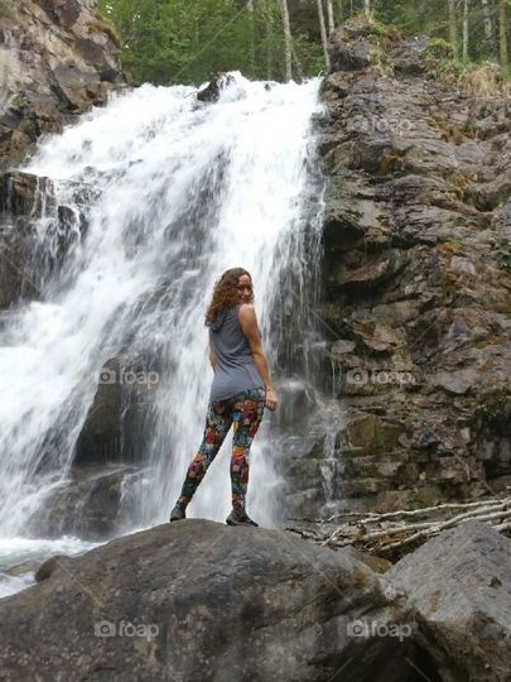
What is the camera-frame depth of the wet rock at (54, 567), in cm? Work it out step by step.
Edges: (35, 582), (67, 555)
True size across the view ≈ 22.2 cm
Size in the image = √((67 - 35)² + (582 - 555)²) = 42 px
Focal length ≈ 800 px
Distance from the camera = focal length · true size / size in the image = 800 · 22.2 / 42 = 422.9 cm
